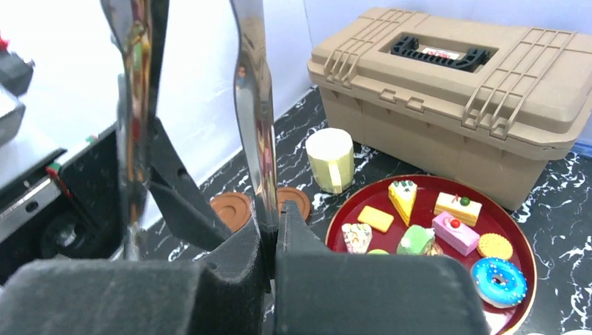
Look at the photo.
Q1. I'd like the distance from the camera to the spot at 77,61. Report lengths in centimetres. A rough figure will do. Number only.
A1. 51

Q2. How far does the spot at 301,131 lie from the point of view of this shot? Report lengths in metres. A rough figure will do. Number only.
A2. 0.79

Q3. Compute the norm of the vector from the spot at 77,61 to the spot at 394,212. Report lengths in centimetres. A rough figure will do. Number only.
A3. 59

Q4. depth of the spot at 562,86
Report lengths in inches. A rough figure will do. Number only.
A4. 16

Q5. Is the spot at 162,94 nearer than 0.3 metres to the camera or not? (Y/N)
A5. N

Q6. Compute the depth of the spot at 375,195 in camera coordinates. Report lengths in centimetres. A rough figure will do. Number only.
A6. 60

